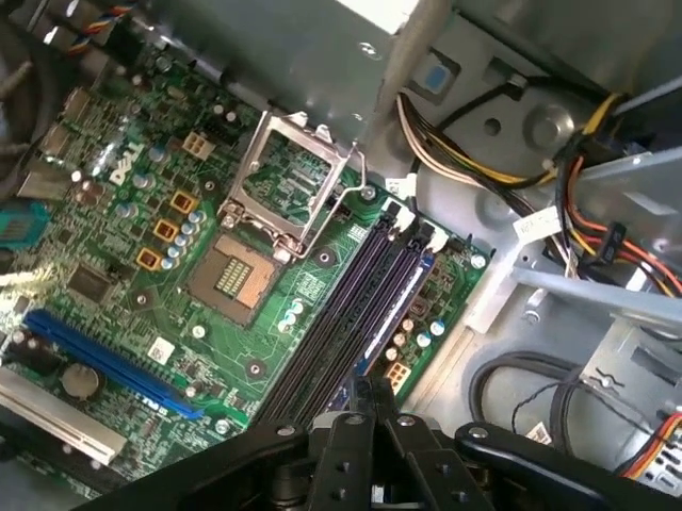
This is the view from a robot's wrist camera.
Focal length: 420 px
Find the depth of the point at (6, 135). 0.166 m
What is the depth value of the point at (306, 120)? 0.206 m
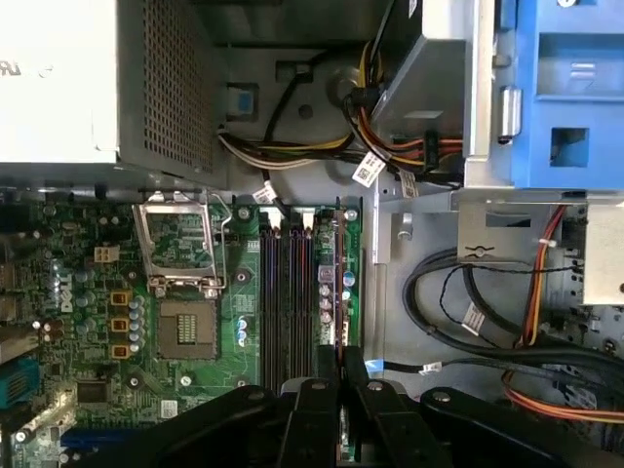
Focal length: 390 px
Find the depth of the motherboard @ (98, 293). 0.262 m
What is the depth value of the processor socket @ (187, 327)? 0.263 m
